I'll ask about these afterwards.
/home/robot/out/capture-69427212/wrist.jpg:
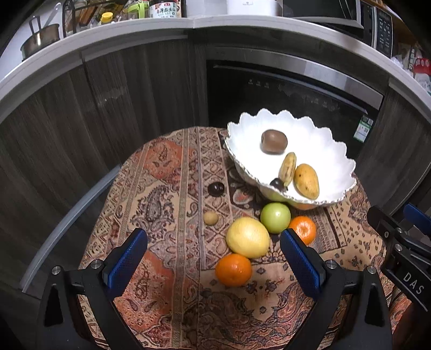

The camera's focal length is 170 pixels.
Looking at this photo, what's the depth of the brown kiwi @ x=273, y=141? 331 mm
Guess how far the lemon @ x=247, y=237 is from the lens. 197 mm
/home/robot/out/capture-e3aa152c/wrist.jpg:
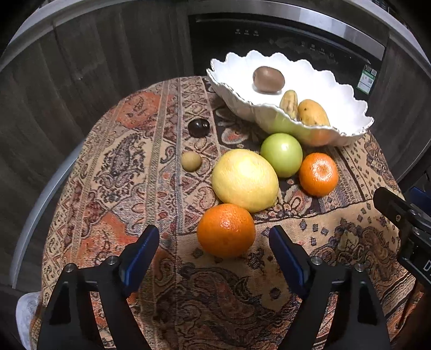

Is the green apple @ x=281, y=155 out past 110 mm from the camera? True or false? true
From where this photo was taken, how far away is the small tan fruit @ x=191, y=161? 179 mm
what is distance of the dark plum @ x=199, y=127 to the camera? 208 mm
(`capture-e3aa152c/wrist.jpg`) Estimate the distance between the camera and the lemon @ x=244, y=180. 128 mm
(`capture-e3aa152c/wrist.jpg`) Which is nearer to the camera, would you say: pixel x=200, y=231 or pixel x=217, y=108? pixel x=200, y=231
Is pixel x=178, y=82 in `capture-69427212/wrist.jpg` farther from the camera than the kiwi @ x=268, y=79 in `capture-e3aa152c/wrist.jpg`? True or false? true
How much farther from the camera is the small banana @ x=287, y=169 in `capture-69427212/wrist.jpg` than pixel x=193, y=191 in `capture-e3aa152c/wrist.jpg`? 115 mm
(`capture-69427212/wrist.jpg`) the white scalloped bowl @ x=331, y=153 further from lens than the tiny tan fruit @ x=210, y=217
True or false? true
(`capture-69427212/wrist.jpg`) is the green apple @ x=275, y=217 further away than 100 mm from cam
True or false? true
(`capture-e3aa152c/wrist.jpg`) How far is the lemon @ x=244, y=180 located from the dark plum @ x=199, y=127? 115 mm
